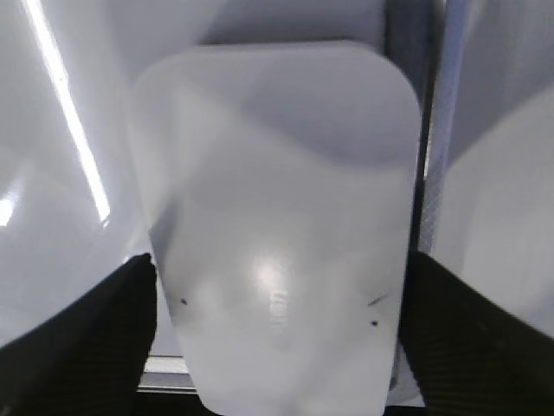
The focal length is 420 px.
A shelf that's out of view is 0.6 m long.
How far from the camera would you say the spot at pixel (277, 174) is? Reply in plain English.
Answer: Its depth is about 9.9 cm.
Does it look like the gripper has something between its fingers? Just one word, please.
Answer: Yes
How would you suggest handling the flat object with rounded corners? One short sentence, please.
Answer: Hold it by its sides with a gentle, even grip so it doesn't slip.
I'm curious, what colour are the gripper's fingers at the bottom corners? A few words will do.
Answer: Black or very dark
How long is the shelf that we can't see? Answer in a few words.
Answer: 0.6 m
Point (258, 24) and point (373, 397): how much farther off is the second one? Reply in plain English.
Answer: Estimated 2.4 cm.
